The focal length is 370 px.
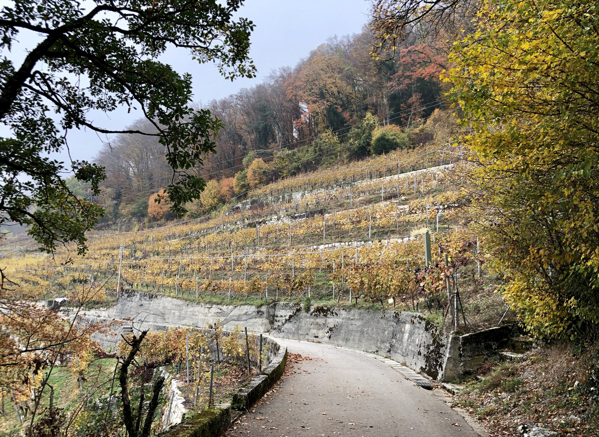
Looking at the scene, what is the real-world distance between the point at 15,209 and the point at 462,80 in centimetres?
520

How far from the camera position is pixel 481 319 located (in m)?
8.19

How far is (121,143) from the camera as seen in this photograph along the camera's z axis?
7025cm

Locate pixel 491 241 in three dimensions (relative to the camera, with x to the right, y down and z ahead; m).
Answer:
(3.03, 0.36, 5.88)

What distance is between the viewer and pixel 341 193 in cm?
3161

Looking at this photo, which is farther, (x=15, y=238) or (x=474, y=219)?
(x=15, y=238)

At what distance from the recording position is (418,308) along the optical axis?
38.5ft

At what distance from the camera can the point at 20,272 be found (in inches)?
1522

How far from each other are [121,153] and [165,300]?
52178 millimetres

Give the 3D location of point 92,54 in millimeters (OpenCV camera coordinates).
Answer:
(-2194, -1738, 3953)

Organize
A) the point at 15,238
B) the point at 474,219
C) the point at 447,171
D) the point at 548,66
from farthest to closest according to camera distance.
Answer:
the point at 15,238 → the point at 447,171 → the point at 474,219 → the point at 548,66

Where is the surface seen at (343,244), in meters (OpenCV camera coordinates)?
(2.48, 1.48, 21.17)

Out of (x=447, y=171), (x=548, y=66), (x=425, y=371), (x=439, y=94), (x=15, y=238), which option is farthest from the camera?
(x=15, y=238)

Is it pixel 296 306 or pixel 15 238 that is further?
pixel 15 238

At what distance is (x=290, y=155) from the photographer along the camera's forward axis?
157ft

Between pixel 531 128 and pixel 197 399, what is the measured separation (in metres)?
8.90

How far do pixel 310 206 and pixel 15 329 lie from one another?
85.1 ft

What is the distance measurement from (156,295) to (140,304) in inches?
86.7

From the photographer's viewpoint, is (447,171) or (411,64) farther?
(411,64)

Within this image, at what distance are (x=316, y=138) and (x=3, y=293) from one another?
43805 mm

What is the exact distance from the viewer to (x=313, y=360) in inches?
405

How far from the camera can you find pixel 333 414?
5.61m

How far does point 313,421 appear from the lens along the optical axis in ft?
17.2
